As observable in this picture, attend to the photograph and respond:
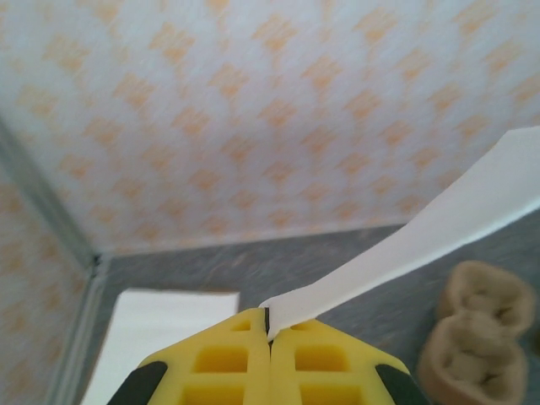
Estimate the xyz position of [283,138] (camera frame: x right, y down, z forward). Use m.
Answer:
(0.032, -0.113, 0.581)

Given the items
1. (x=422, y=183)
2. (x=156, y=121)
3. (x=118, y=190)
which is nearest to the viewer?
(x=156, y=121)

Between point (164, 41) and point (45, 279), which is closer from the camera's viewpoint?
point (164, 41)

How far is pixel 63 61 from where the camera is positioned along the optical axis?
0.46m

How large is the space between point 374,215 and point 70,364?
66.2 cm

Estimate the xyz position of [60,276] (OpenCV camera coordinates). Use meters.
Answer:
(-0.403, 0.143, 0.645)

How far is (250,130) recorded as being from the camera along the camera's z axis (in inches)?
22.20

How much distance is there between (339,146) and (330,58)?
16.3 cm

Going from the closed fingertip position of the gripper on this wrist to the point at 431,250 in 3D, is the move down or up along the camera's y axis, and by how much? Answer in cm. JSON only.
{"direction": "up", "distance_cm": 2.7}

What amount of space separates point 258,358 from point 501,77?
0.66 metres

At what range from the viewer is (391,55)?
498 millimetres

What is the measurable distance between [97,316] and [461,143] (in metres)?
0.77

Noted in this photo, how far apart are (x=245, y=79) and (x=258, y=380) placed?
1.628 ft

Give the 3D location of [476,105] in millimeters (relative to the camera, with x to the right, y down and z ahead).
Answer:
(366, -171, 572)

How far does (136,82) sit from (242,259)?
1.266 feet

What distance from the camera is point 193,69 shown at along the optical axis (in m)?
0.48

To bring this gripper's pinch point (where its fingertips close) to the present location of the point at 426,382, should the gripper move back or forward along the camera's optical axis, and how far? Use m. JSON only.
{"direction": "forward", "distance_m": 0.356}

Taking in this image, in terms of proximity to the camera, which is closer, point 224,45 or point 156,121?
point 224,45

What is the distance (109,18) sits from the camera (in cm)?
42.8

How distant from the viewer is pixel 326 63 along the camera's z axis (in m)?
0.50

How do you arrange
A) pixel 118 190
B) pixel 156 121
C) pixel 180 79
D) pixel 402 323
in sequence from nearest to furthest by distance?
pixel 180 79 < pixel 156 121 < pixel 402 323 < pixel 118 190

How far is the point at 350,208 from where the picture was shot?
2.362 feet

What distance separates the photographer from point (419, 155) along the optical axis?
0.64 m

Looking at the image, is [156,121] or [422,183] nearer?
[156,121]

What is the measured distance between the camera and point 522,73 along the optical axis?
0.54 m

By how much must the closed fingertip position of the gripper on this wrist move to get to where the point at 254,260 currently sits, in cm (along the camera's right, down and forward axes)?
(-2.5, 8.3, 59.4)

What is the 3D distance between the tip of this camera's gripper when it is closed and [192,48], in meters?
0.46
